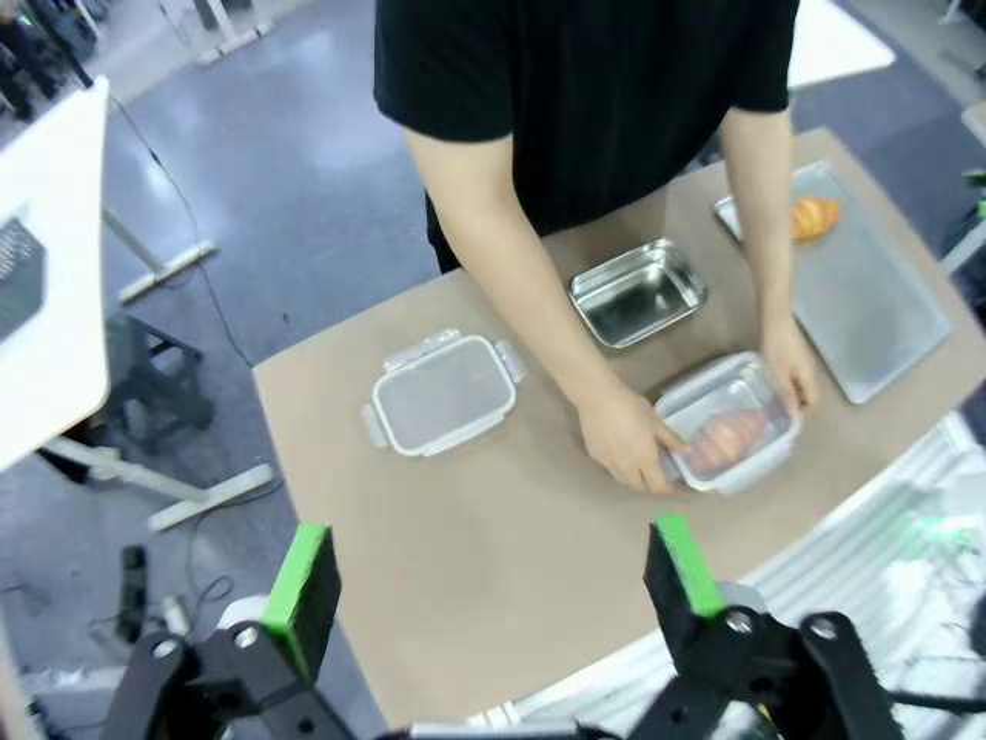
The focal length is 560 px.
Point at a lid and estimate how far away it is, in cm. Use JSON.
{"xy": [447, 389], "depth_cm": 78.5}
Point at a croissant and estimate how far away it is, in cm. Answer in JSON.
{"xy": [812, 215], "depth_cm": 81.1}
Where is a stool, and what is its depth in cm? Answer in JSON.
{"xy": [165, 393], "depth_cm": 153.8}
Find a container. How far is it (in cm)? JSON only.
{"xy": [641, 292], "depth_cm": 82.8}
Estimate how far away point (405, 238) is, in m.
1.96
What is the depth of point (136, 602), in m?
1.53
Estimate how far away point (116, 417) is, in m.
1.67
